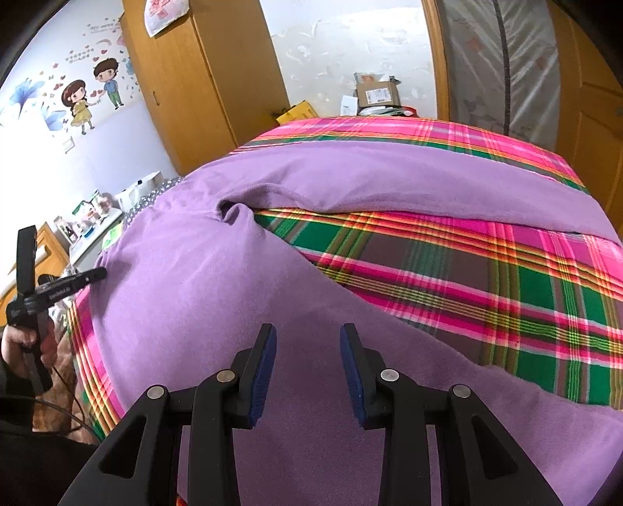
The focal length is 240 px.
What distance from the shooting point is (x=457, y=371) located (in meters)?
0.106

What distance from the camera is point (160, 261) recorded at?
25.0 centimetres

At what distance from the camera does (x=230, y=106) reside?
0.997 metres

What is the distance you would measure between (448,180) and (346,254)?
15.7cm

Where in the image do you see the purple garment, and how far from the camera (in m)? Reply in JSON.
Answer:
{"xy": [203, 295], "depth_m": 0.193}

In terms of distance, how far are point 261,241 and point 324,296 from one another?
0.276 ft

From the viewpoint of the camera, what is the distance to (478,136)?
1.129 ft

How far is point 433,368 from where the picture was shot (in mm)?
111

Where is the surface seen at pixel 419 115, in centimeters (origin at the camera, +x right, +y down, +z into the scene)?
(58.8, -82.3, 101.9)

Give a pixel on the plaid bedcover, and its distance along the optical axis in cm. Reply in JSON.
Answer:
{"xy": [486, 280], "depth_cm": 14.5}

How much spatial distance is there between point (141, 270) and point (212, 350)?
179 mm

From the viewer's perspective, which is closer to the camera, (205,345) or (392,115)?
(205,345)

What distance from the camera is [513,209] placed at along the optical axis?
181 mm

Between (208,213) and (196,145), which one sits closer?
(208,213)

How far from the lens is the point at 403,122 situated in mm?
433

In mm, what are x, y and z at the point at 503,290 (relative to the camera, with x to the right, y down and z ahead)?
(142, 17, 136)

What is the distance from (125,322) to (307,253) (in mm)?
205

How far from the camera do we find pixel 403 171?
0.253 m

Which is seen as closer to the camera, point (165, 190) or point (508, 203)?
point (508, 203)
